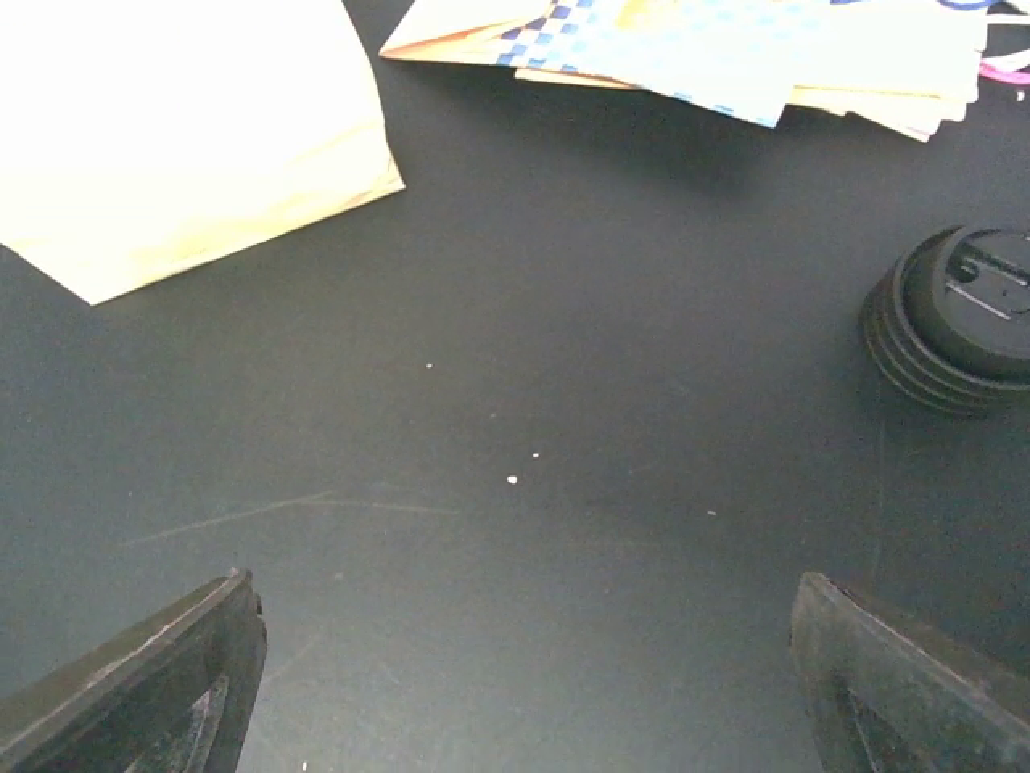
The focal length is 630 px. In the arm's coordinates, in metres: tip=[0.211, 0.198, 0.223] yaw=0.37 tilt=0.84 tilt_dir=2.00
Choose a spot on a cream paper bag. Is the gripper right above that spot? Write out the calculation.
Cream paper bag: pixel (181, 132)
Going straight down, the gripper lands at: (557, 633)
Gap right in the image ≈ -0.176 m
Gap up in the image ≈ 0.225 m
Image right, in the arm's axes = (cos(yaw), sin(yaw)) = (cos(0.37), sin(0.37)) = (0.932, 0.362)
Image up, in the arm's axes = (-sin(yaw), cos(yaw)) = (-0.362, 0.932)
Move = gap right × image right + gap up × image up = -0.176 × (0.932, 0.362) + 0.225 × (-0.362, 0.932) = (-0.245, 0.146) m
Goal = tip + move = (0.211, 0.198) + (-0.245, 0.146) = (-0.034, 0.344) m
Distance to move = √((-0.245)² + 0.146²) = 0.285 m
Lined up (within 0.02 m)? 0.285 ≥ 0.02, so no
